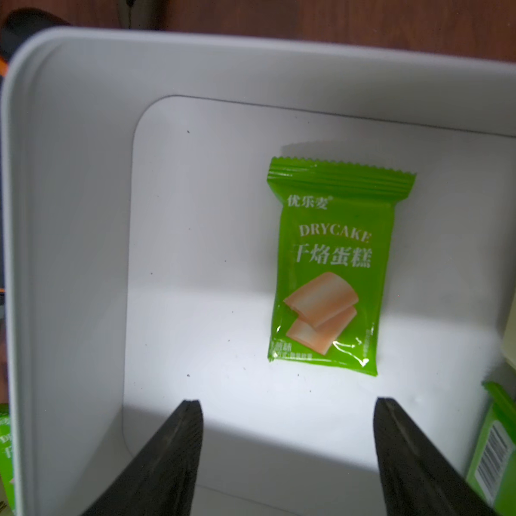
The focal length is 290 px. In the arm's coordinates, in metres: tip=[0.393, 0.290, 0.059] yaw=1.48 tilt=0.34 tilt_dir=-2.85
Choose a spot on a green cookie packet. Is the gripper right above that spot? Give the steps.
Green cookie packet: pixel (327, 267)
Spot straight below the gripper: (304, 369)
Offset right in the picture ≈ 0.009 m
Offset up in the picture ≈ 0.042 m
Picture right, in the arm's axes = (cos(yaw), sin(yaw)) = (cos(1.48), sin(1.48)) = (0.091, 0.996)
Picture up, in the arm's axes = (-sin(yaw), cos(yaw)) = (-0.996, 0.091)
Move = offset right × picture right + offset up × picture up = 0.009 × (0.091, 0.996) + 0.042 × (-0.996, 0.091) = (-0.041, 0.013) m
Goal = tip + move = (0.393, 0.290) + (-0.041, 0.013) = (0.352, 0.303) m
Length of the move = √((-0.041)² + 0.013²) = 0.043 m
Lined up (within 0.02 m)? 0.043 ≥ 0.02, so no
